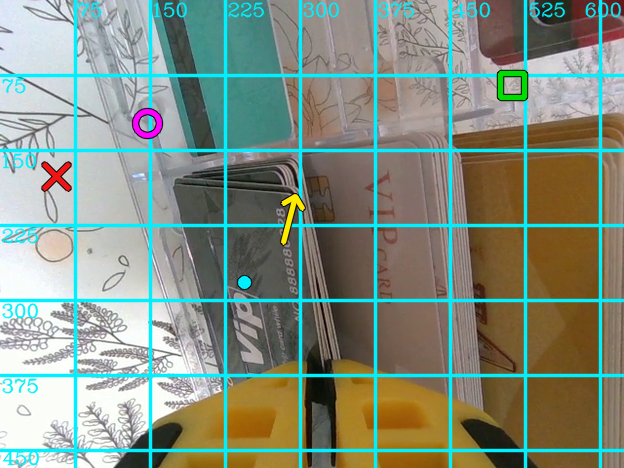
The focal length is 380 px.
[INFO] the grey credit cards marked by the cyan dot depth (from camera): 9.6 cm.
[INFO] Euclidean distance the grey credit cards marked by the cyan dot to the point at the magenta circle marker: 6.1 cm.
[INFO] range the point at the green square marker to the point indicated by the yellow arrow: 18.1 cm.
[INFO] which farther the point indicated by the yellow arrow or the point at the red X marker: The point at the red X marker.
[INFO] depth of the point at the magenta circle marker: 11.7 cm.
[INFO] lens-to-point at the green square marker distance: 20.3 cm.
